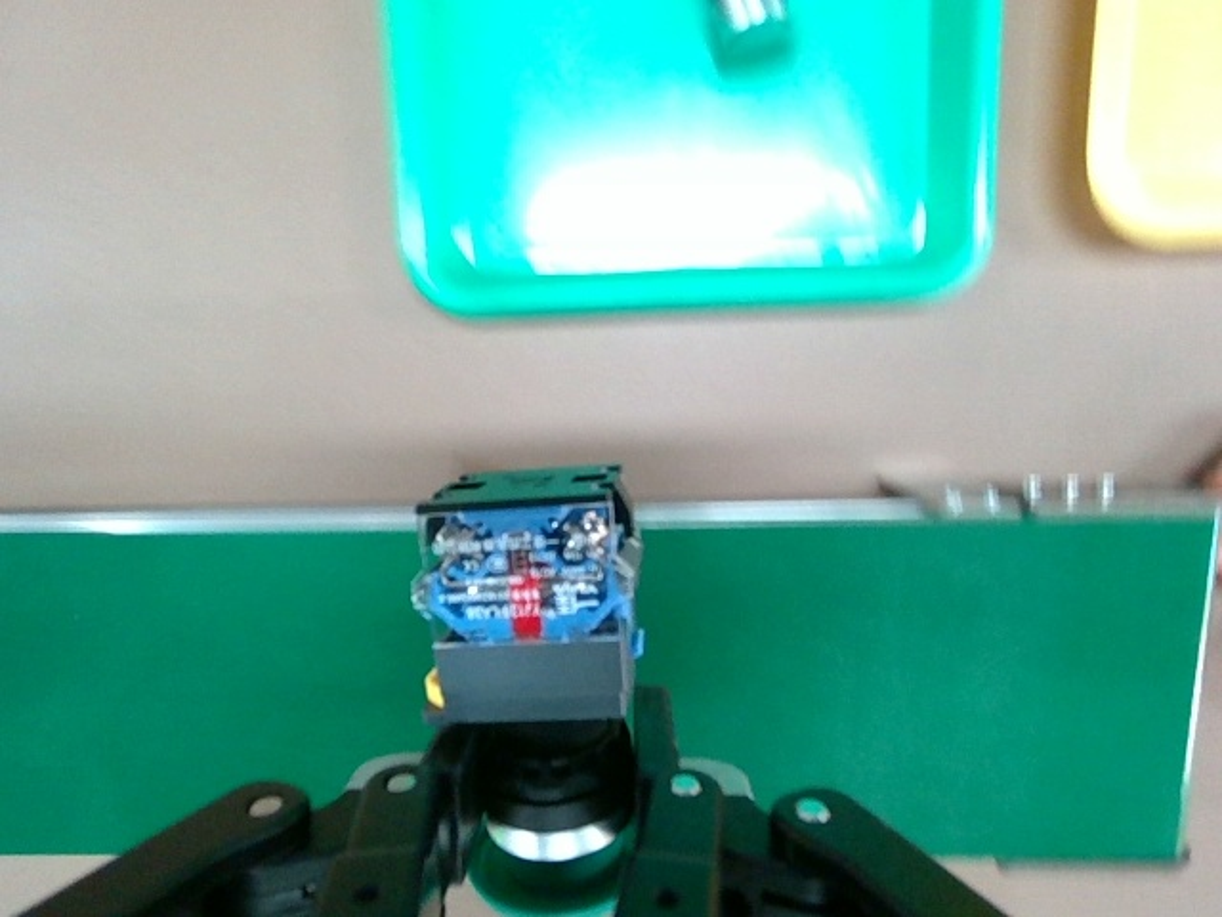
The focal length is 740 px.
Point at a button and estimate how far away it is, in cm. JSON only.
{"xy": [526, 608], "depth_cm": 12.2}
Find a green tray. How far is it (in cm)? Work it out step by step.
Position in the image: (667, 247)
Edges: (392, 158), (995, 158)
Size in the image = 995 - 392 = 603 px
Real size: about 25.6 cm
Distance from the camera = focal length * real size / size in the image = 740 * 25.6 / 603 = 31.4 cm
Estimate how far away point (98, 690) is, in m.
0.31
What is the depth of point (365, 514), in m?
0.31
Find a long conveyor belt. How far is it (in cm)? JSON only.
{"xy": [957, 669], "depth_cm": 29.6}
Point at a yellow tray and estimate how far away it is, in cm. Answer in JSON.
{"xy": [1158, 134], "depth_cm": 32.2}
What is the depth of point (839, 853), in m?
0.10
